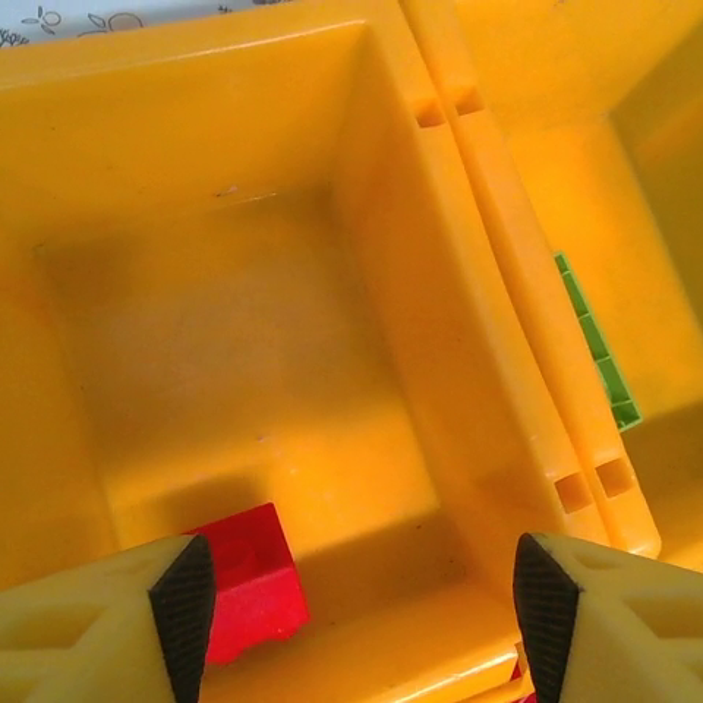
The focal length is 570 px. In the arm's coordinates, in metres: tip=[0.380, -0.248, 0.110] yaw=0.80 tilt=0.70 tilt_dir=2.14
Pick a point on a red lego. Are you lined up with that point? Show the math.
Red lego: at (258, 601)
Going straight down, the gripper lands at: (310, 525)
Gap right in the image: about -0.017 m
Gap up in the image: about -0.015 m
Image right, in the arm's axes = (cos(yaw), sin(yaw)) = (cos(0.80), sin(0.80)) = (0.697, 0.717)
Image up, in the arm's axes = (-sin(yaw), cos(yaw)) = (-0.717, 0.697)
Move = gap right * image right + gap up * image up = -0.017 * (0.697, 0.717) + (-0.015) * (-0.717, 0.697) = (-0.001, -0.023) m
Target = tip + move = (0.380, -0.248) + (-0.001, -0.023) = (0.379, -0.271) m
Length of the move = sqrt((-0.001)^2 + (-0.023)^2) = 0.023 m
Lined up (within 0.02 m)? 0.023 >= 0.02, so no
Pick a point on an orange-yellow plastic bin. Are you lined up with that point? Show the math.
Orange-yellow plastic bin: at (191, 279)
Going straight down, the gripper lands at: (310, 525)
Gap right in the image: about -0.041 m
Gap up in the image: about 0.079 m
Image right, in the arm's axes = (cos(yaw), sin(yaw)) = (cos(0.80), sin(0.80)) = (0.697, 0.717)
Image up, in the arm's axes = (-sin(yaw), cos(yaw)) = (-0.717, 0.697)
Move = gap right * image right + gap up * image up = -0.041 * (0.697, 0.717) + 0.079 * (-0.717, 0.697) = (-0.085, 0.026) m
Target = tip + move = (0.380, -0.248) + (-0.085, 0.026) = (0.295, -0.222) m
Length of the move = sqrt((-0.085)^2 + 0.026^2) = 0.089 m
Lined up (within 0.02 m)? 0.089 >= 0.02, so no
